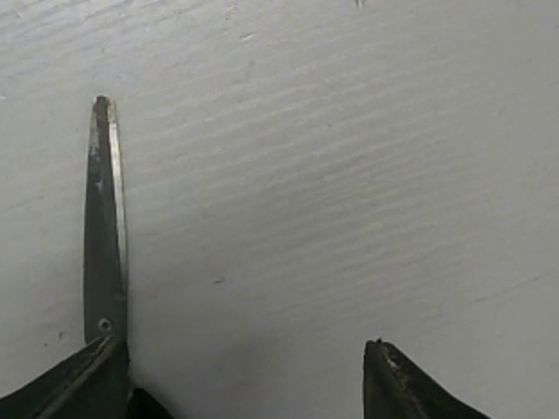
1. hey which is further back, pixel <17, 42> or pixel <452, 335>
Pixel <452, 335>
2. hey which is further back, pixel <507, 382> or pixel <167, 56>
Pixel <507, 382>
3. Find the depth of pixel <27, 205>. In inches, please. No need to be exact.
Approx. 9 inches
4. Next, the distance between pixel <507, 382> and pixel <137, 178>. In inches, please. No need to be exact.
Approx. 6 inches
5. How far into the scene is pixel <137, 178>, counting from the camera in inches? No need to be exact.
Approx. 9 inches
